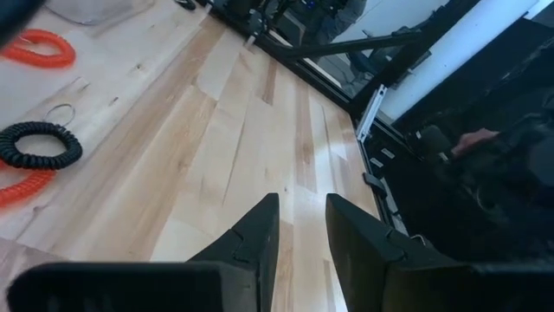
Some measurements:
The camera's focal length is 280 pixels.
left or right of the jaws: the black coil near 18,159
left
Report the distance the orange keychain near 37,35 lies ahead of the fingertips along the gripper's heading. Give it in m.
0.188m
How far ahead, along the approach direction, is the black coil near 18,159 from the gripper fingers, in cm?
6.8cm
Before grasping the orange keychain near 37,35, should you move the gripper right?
no
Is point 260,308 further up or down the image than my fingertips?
down
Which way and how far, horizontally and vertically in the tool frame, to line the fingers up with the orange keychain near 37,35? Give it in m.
0.238m left, 0.075m up
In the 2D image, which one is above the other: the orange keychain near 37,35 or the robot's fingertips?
the orange keychain near 37,35
